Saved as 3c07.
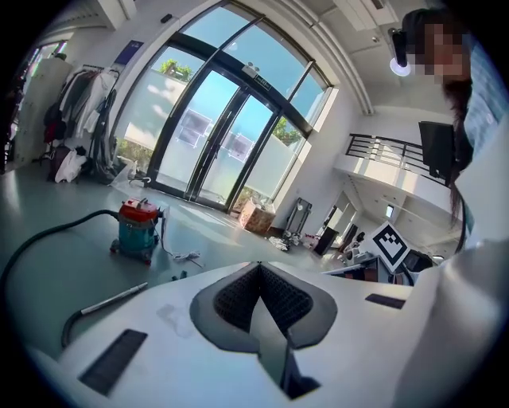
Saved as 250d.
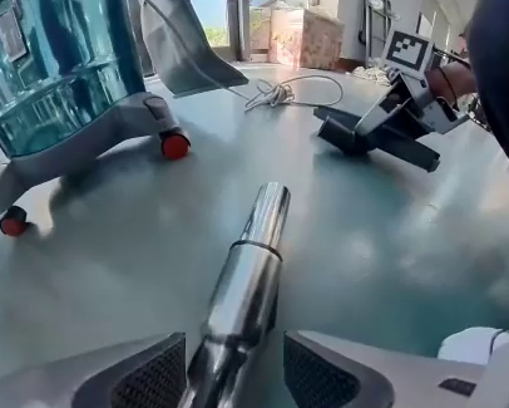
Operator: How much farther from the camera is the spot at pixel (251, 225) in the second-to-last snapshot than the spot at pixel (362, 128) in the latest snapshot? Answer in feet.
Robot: 6.7
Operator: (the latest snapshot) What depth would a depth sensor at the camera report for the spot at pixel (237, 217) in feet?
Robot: 0.7
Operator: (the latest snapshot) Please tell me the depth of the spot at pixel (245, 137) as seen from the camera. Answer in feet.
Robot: 1.2
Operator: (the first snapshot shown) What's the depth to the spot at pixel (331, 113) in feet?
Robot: 7.5
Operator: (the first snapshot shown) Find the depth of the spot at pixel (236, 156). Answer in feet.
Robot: 7.2
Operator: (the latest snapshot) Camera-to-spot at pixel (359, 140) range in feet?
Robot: 1.0
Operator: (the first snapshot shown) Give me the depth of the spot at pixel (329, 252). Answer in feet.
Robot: 13.9
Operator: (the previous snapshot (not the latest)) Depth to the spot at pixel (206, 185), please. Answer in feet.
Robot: 7.1
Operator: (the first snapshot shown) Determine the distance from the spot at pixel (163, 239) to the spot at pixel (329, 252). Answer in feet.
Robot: 17.3
